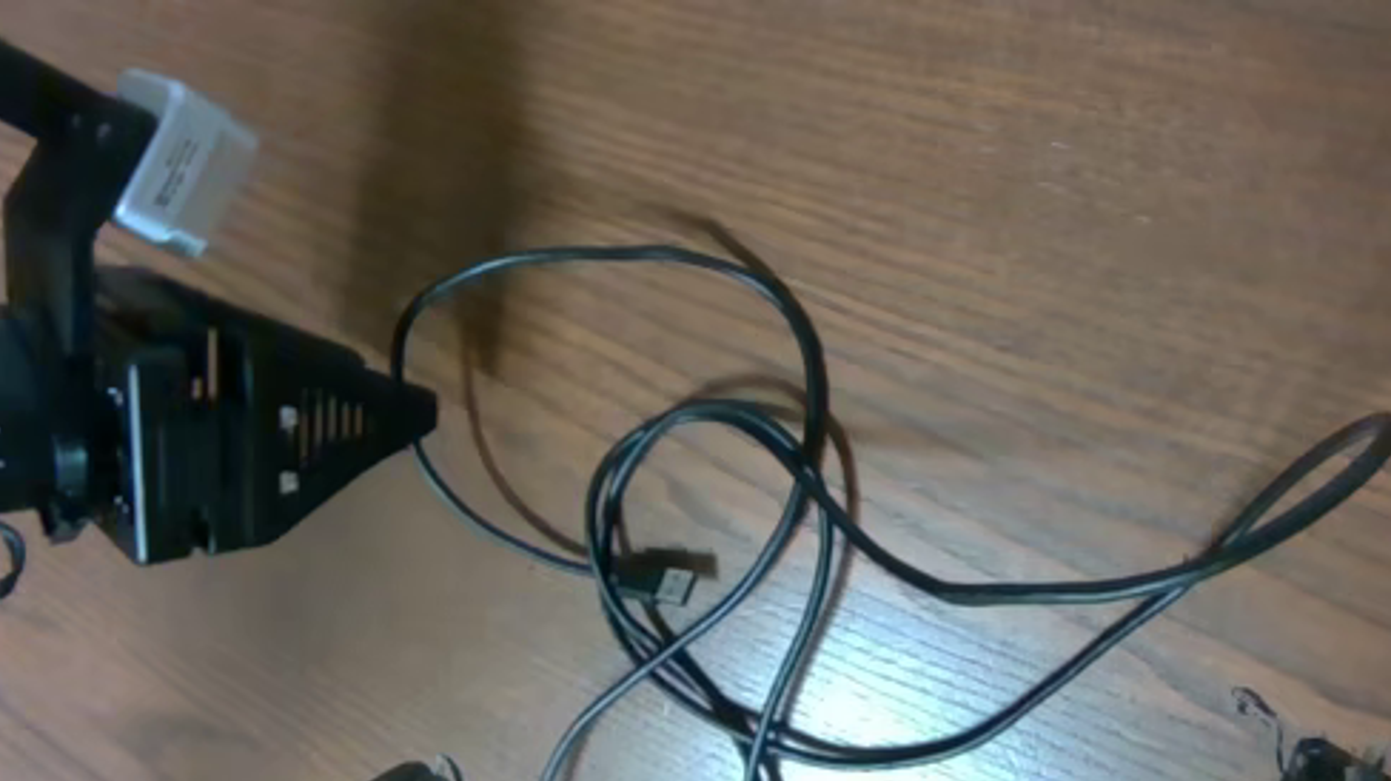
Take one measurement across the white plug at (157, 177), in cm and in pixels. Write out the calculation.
Physical size ≈ 4.0 cm
Edge pixels: (132, 228), (198, 96)
Size in pixels = sqrt((198 - 132)^2 + (228 - 96)^2) = 148 px
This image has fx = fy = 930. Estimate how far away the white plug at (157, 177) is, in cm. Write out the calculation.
Distance from the camera = focal length * physical size / size in pixels = 930 * 4.0 / 148 = 25.1 cm
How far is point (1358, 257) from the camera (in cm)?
25.5
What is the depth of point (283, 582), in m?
0.417
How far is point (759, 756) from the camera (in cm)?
33.2
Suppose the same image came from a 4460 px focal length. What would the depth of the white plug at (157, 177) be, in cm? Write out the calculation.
Distance from the camera = focal length * physical size / size in pixels = 4460 * 4.0 / 148 = 120.5 cm
